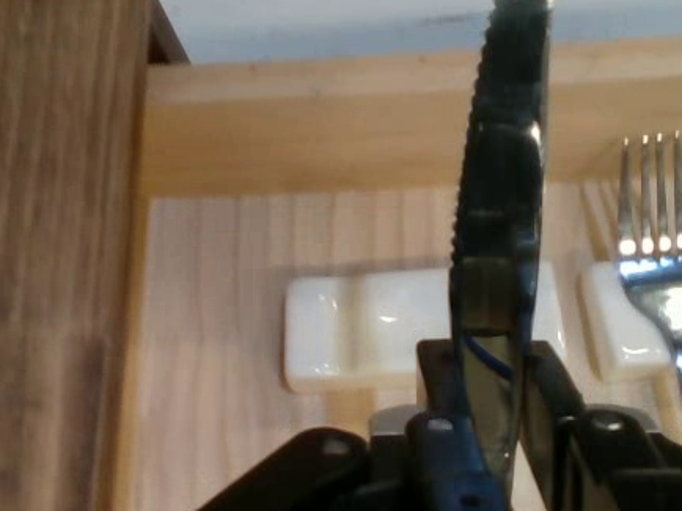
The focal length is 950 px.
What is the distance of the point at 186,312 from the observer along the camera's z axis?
1.277 ft

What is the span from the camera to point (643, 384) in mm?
363

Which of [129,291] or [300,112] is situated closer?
[129,291]

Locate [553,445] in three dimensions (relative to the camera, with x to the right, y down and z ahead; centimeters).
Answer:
(3.2, 2.9, 14.6)

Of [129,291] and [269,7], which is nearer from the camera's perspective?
[129,291]

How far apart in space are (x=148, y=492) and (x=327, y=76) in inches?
6.86

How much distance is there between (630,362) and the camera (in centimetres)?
35.2

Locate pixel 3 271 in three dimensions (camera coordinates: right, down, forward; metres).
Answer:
(-0.099, 0.005, 0.280)

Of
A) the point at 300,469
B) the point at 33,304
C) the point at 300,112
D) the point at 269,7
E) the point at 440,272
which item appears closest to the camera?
the point at 300,469

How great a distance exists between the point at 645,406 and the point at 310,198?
154mm

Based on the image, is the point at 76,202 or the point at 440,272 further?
the point at 440,272

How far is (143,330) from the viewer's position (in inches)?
15.32

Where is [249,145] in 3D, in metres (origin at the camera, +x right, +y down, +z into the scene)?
(-0.034, -0.041, 0.353)

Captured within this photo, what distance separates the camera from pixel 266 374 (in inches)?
14.89

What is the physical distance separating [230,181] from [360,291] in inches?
2.75

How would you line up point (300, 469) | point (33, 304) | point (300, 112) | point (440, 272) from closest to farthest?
point (300, 469) < point (33, 304) < point (300, 112) < point (440, 272)

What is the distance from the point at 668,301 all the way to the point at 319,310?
5.08 inches

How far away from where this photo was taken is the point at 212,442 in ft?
1.221

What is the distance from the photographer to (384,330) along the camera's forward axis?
14.45 inches

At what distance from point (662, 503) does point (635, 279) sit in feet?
0.847

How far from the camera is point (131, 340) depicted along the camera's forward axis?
285 mm

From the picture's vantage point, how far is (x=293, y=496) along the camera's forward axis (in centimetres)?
12.1

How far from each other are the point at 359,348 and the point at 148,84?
0.127 m
